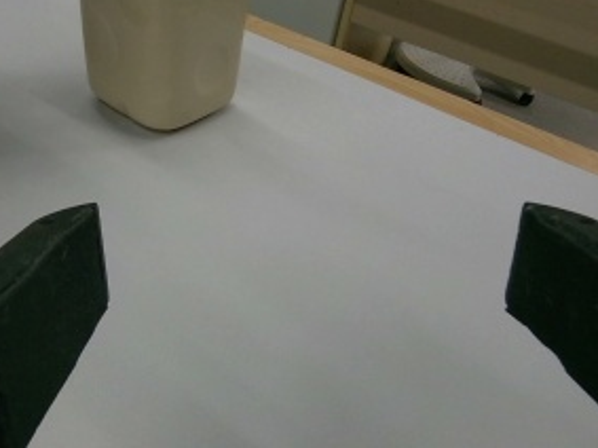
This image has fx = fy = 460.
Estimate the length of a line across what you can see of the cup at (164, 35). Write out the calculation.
Real size: about 9.6 cm
Opposite edges: (83, 35), (241, 35)
Size in pixels = 241 - 83 = 158 px
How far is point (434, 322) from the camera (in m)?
0.210
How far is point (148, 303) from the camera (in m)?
0.195
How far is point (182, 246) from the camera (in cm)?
22.3
